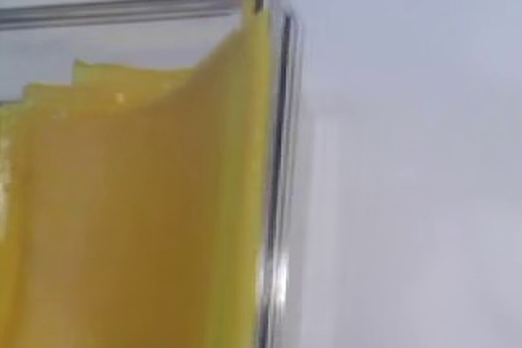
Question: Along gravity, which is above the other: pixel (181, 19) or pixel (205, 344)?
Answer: pixel (205, 344)

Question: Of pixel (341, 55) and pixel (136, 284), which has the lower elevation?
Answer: pixel (341, 55)

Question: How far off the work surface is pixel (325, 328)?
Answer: approx. 0.0 cm

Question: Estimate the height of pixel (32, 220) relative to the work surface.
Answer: approx. 3.2 cm

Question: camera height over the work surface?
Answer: approx. 20.5 cm

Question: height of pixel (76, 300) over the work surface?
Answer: approx. 3.5 cm

